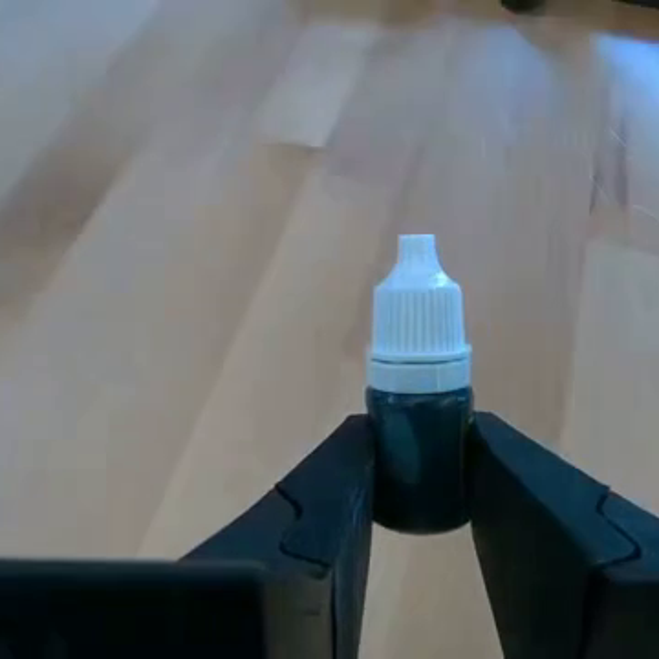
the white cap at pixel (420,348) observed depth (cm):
10
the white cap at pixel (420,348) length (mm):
27
